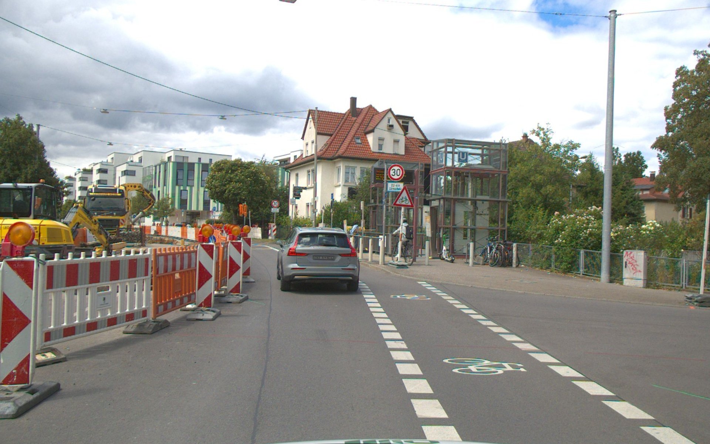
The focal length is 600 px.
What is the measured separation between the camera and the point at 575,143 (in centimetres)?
4043

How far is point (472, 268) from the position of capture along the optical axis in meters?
21.4

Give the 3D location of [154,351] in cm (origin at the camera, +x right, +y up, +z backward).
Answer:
(-256, -158, -743)

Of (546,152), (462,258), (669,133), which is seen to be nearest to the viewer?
(462,258)

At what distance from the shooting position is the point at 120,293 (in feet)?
42.8

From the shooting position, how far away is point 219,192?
55133 millimetres

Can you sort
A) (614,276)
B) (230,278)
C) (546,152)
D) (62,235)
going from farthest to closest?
(546,152), (614,276), (62,235), (230,278)

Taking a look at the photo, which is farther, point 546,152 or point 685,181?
point 685,181

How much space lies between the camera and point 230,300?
39.1 ft

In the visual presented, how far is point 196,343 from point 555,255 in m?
17.4

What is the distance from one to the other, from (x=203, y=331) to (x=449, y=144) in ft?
61.6

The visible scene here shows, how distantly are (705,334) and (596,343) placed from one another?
104 inches

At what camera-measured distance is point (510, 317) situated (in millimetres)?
10838

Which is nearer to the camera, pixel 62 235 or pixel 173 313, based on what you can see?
pixel 173 313

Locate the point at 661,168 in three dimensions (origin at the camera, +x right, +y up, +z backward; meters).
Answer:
(24.09, 3.77, -47.91)

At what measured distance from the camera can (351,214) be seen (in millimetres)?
44757

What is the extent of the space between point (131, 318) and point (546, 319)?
6.96 meters

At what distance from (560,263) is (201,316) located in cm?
1557

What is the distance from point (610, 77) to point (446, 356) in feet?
51.3

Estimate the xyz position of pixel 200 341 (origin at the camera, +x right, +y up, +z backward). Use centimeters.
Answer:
(-209, -153, -778)

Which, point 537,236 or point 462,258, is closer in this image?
point 537,236

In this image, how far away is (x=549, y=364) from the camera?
6.87 m

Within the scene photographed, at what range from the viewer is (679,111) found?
48613 millimetres
